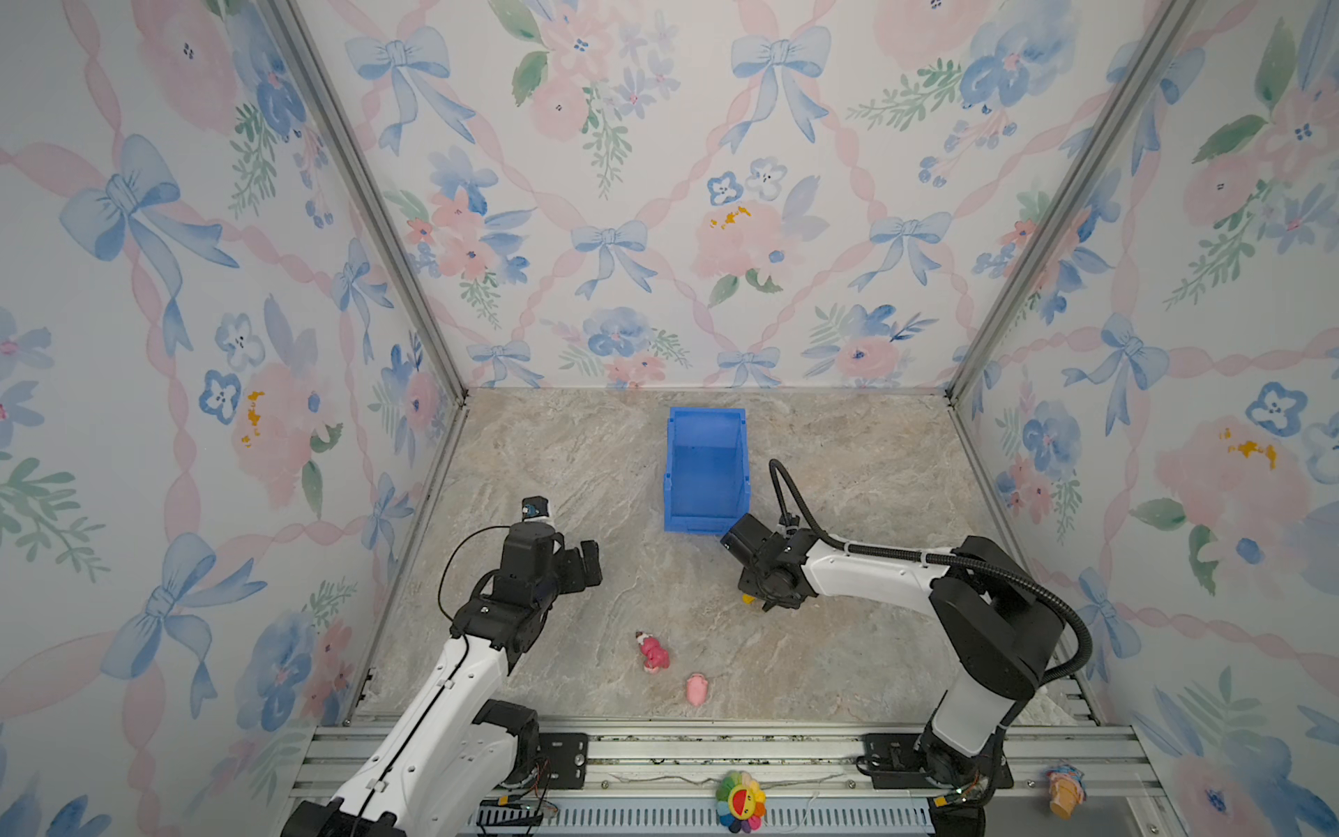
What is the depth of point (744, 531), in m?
0.736
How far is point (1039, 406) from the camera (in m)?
0.988
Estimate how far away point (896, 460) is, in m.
1.103
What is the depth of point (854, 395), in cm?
122.6
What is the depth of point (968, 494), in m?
1.051
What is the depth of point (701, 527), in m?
0.967
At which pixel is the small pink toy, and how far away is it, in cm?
(697, 688), 80.5 cm
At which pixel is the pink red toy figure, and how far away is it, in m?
(655, 658), 0.819 m
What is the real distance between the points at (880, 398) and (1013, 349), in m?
0.276
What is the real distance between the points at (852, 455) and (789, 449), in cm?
13.5
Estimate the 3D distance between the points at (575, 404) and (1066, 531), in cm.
99.6
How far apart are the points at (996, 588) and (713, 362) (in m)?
0.795
